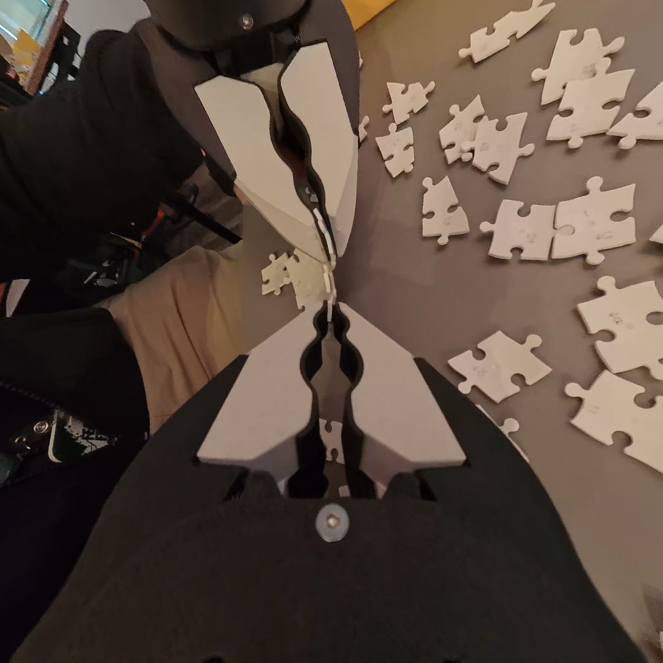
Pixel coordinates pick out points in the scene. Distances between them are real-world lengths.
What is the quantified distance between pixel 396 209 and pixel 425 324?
82 mm

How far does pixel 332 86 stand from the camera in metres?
0.129

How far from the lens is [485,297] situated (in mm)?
142

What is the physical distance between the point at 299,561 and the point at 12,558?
10.42 inches

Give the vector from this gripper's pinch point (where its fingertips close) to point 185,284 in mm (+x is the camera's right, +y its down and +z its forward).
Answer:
(-183, -44, 197)

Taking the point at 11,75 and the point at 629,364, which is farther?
the point at 11,75

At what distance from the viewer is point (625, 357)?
0.353ft

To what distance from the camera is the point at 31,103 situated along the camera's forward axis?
22.4 cm

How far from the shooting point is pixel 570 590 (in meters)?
0.045

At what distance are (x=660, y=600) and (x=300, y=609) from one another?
133 mm

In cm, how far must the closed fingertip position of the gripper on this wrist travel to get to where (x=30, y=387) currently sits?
23.1

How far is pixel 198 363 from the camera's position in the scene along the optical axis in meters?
0.337

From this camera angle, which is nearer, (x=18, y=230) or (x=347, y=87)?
(x=347, y=87)

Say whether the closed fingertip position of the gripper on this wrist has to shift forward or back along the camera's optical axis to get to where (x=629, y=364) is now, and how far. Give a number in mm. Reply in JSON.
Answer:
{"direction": "back", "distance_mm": 46}

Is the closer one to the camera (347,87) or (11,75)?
(347,87)

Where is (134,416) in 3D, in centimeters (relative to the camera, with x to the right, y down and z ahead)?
(-19.5, 8.4, 27.5)

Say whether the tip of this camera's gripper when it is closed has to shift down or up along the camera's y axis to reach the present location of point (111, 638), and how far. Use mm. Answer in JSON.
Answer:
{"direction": "down", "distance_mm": 57}

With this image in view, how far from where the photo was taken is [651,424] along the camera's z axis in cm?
10.0

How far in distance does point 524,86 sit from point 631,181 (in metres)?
0.084

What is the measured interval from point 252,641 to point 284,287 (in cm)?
20.2

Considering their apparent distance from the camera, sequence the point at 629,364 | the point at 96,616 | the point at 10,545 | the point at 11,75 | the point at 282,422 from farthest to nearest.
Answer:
the point at 11,75 → the point at 10,545 → the point at 629,364 → the point at 282,422 → the point at 96,616

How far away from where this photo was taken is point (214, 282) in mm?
345

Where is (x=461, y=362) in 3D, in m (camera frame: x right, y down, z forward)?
(0.065, 0.015, 0.138)

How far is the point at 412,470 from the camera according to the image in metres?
0.063

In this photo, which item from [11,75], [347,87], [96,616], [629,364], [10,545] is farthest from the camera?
[11,75]

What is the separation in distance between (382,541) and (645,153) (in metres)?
0.186

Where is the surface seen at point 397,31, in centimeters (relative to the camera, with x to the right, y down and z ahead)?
(5.3, -23.9, 22.2)
